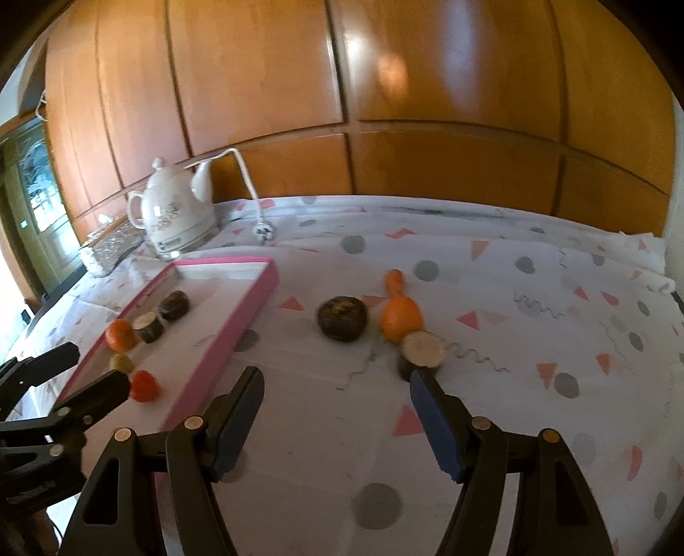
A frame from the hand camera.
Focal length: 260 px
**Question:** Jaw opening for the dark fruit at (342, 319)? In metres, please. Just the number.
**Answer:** 0.048

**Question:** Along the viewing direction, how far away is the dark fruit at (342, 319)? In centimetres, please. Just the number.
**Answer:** 22.5

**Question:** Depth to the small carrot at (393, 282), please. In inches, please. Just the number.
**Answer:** 10.6

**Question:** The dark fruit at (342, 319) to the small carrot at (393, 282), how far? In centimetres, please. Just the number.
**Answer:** 7.9

